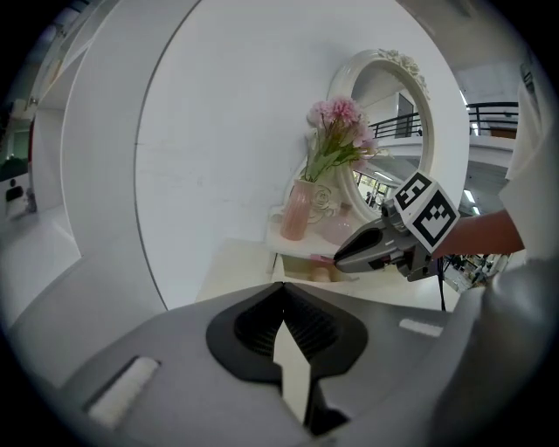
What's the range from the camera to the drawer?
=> Maybe 298 mm.
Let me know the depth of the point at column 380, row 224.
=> That's 194 mm.
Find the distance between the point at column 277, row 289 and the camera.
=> About 95 mm from the camera.
